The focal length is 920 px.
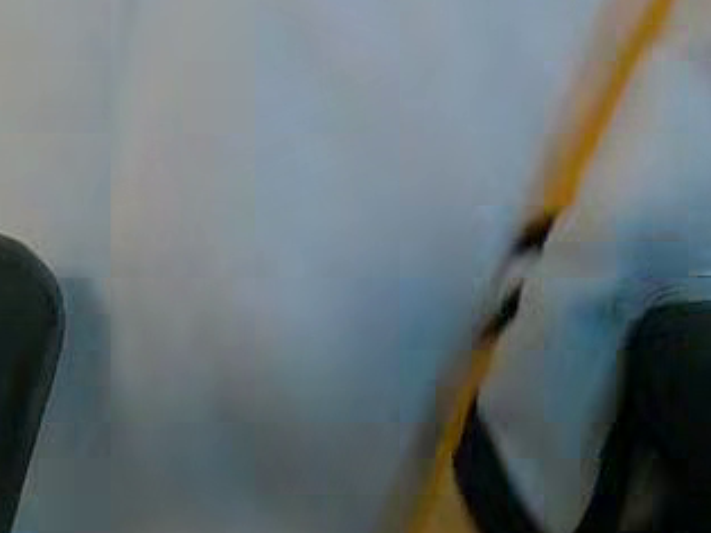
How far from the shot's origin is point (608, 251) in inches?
3.97

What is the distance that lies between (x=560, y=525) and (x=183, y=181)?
0.056 meters

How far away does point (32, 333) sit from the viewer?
3.45 inches

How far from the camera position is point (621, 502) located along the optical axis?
0.098 metres

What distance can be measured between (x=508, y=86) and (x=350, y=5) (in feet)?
0.068

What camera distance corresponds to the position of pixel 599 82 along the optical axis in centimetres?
10.8

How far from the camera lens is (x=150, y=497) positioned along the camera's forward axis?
0.358 ft

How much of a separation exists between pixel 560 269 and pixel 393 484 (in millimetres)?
31

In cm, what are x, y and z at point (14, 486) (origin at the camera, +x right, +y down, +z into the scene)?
(-3.2, 2.1, 8.4)

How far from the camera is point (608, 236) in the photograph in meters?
0.101

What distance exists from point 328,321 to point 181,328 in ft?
0.056

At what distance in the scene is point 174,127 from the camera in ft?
0.353

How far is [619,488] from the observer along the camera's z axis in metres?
0.098

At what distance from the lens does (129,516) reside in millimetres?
110

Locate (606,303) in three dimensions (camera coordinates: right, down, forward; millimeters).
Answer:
(26, 4, 100)

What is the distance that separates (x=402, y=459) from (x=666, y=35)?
0.056 m

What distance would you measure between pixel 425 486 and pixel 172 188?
0.148ft

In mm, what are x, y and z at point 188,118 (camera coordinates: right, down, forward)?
(-20, -17, 107)
